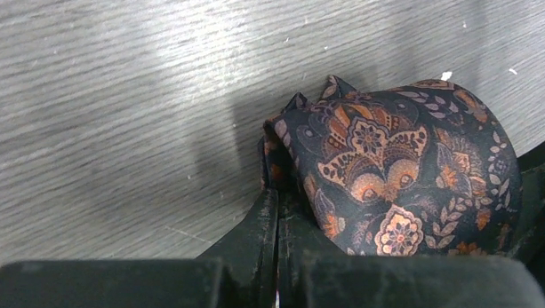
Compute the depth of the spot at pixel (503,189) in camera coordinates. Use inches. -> 5
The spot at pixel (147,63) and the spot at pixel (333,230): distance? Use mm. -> 73
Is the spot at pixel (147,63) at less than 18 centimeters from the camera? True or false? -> true
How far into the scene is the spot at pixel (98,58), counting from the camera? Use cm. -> 11
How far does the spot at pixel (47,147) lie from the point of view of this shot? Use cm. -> 11
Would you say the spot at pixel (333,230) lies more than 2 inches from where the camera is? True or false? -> true
